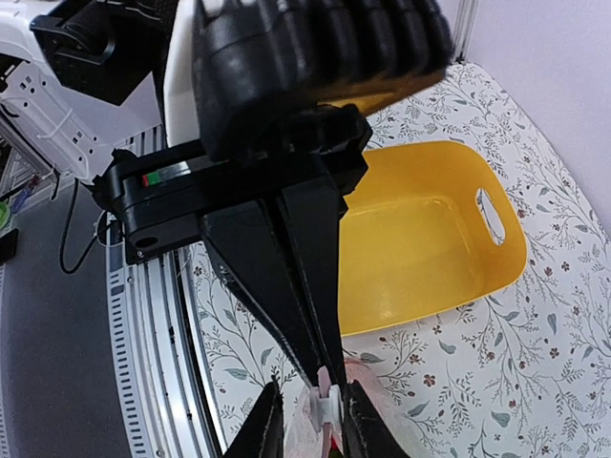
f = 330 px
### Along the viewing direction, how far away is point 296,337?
~4.0in.

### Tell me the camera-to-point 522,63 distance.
~20.0in.

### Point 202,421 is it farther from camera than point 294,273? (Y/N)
Y.

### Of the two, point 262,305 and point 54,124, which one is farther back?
Point 54,124.

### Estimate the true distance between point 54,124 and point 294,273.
~15.2in.

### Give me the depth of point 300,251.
~4.1in.

